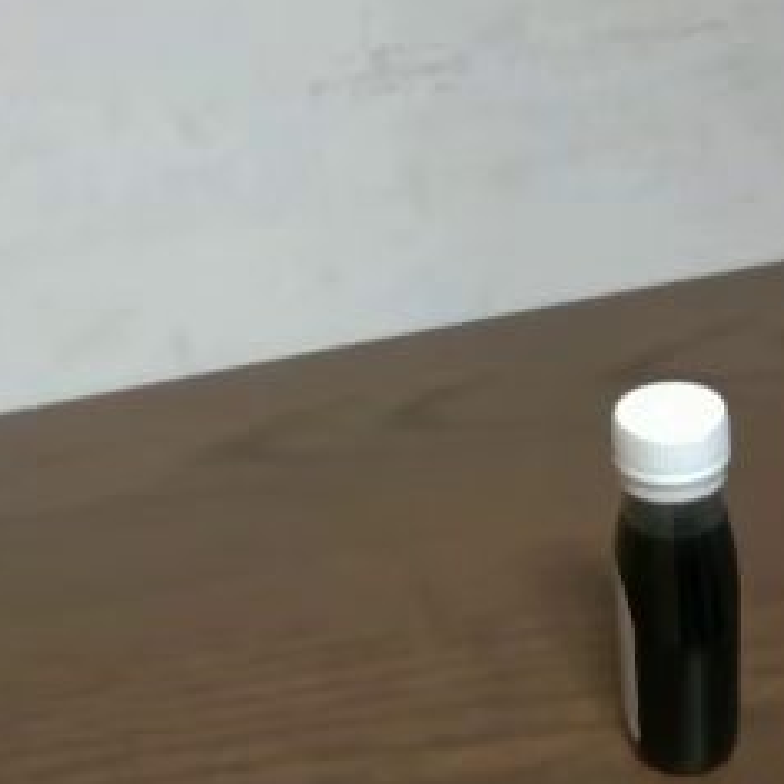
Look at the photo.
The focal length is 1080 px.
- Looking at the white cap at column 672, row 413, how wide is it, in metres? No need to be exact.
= 0.03
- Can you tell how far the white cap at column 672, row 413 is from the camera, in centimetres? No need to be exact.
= 28
